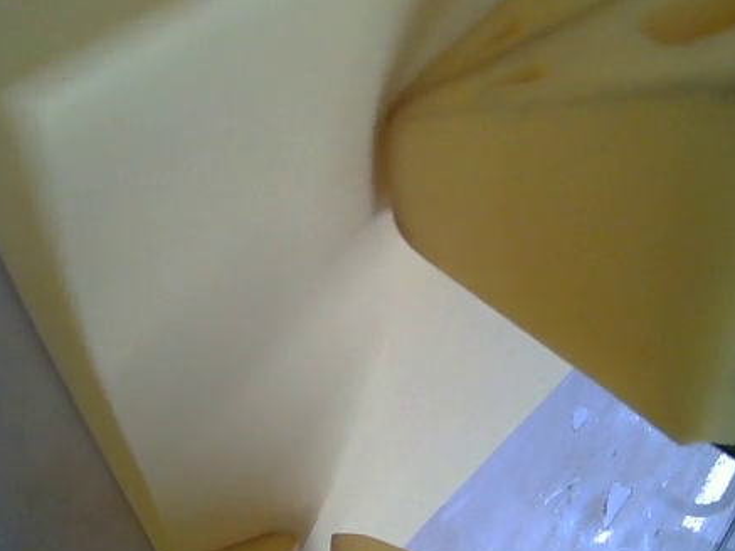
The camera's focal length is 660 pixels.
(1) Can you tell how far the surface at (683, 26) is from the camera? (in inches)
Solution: 2.3in.
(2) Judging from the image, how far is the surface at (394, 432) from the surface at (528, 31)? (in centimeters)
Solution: 5.9cm.
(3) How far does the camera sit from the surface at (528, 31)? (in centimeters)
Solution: 6.9cm.
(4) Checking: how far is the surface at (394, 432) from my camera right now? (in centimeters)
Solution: 10.1cm.
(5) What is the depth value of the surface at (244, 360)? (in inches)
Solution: 2.8in.
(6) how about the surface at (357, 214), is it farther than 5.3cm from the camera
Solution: Yes.
